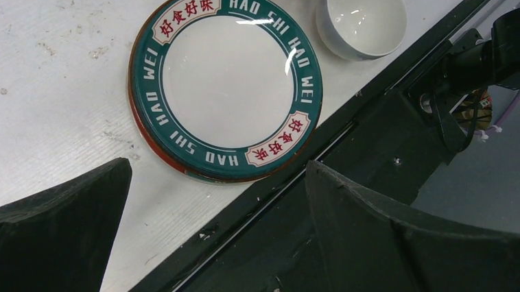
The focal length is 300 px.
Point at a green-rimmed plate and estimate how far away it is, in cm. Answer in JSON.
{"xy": [226, 77], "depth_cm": 32.7}
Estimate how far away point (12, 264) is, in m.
0.069
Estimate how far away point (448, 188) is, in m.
0.430
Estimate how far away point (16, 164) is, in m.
0.291
